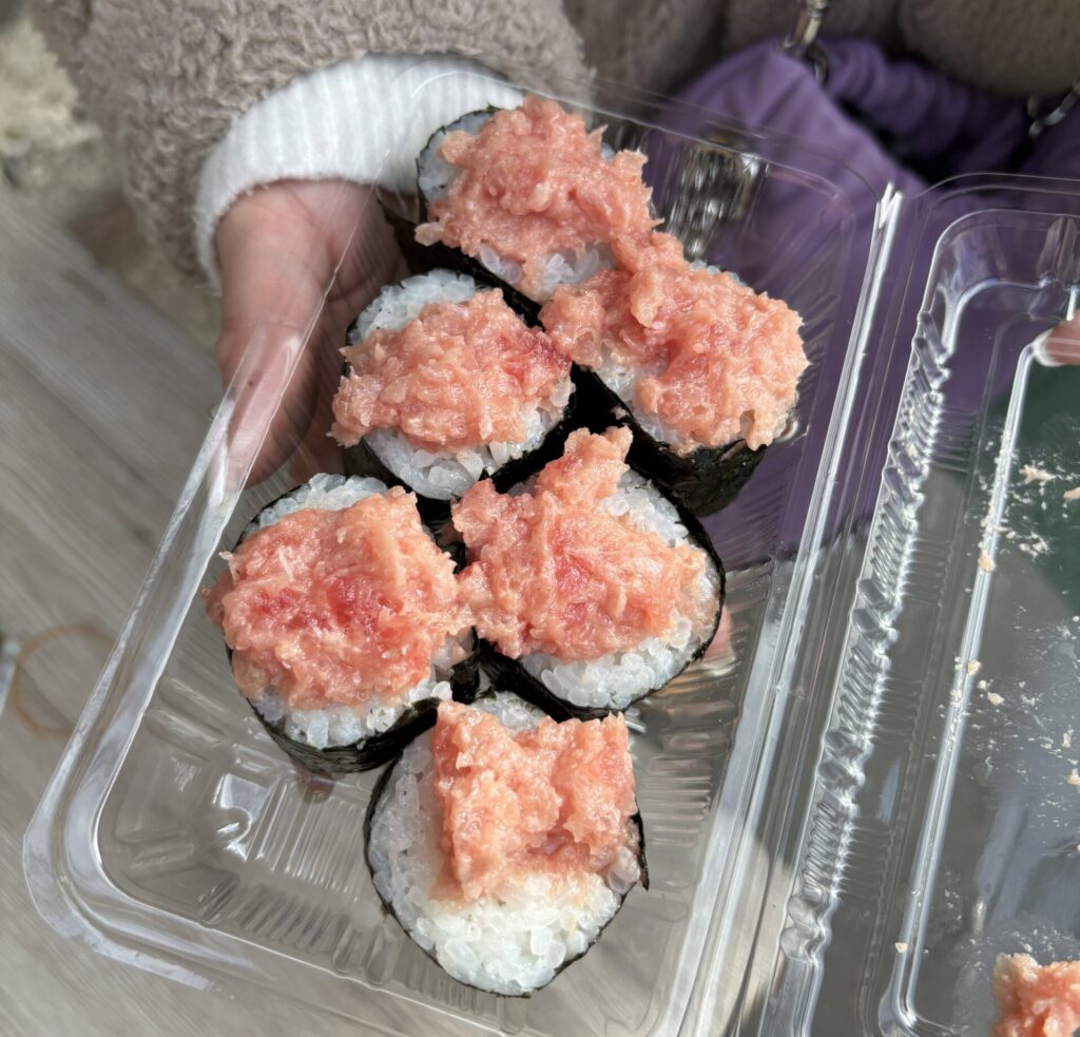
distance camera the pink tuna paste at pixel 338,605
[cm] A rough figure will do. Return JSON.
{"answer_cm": 28}
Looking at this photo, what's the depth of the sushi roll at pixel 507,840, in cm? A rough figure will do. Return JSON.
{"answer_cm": 27}
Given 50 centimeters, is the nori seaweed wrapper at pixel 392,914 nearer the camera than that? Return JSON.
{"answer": true}
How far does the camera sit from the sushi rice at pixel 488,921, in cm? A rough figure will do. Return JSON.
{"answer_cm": 27}
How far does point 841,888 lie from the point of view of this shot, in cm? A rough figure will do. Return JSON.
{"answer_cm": 31}
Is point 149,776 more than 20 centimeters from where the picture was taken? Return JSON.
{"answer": true}
